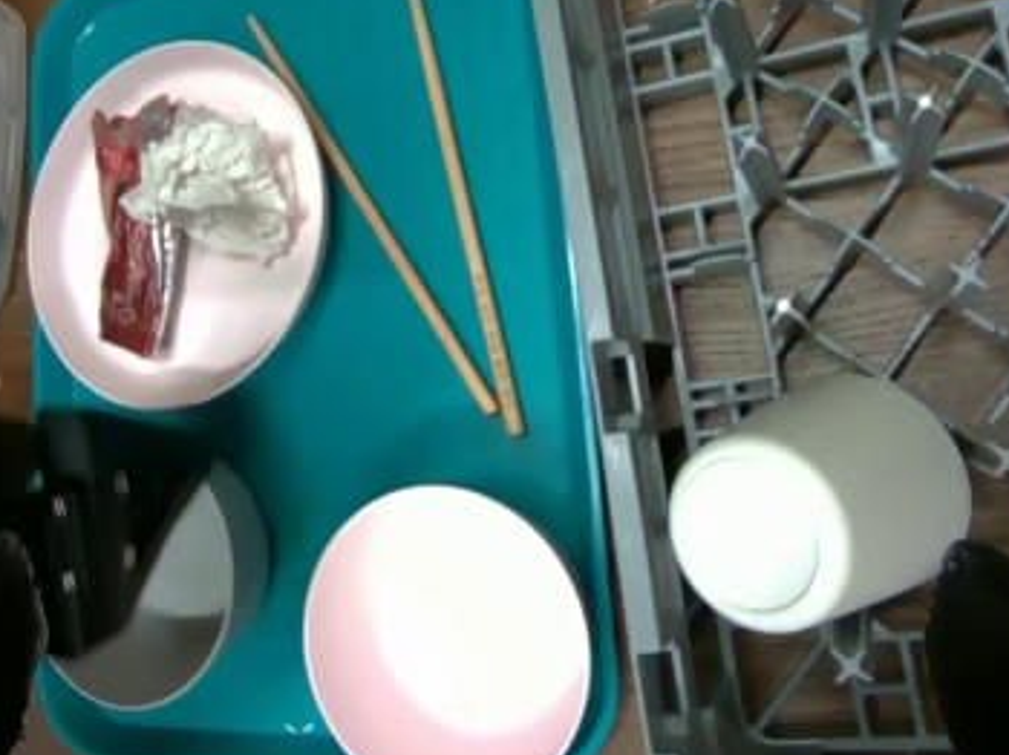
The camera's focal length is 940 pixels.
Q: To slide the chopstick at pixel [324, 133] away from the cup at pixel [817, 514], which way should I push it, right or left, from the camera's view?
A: left
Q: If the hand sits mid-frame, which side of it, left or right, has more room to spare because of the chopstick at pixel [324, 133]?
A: right
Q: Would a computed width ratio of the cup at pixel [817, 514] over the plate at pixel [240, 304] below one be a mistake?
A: no
